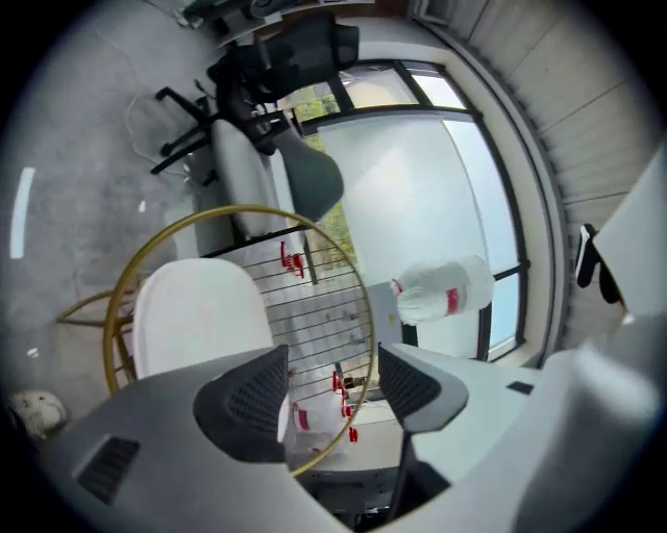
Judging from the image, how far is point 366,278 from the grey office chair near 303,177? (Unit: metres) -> 0.833 m
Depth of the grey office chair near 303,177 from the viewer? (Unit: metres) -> 0.716 m
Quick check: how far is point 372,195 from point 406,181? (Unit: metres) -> 0.314 m
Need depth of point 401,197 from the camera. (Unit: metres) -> 1.121 m
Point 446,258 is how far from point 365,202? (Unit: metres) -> 0.800 m
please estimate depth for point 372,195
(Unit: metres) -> 1.149 m
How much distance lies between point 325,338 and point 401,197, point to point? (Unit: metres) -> 1.153 m
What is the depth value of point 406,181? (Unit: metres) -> 1.105 m
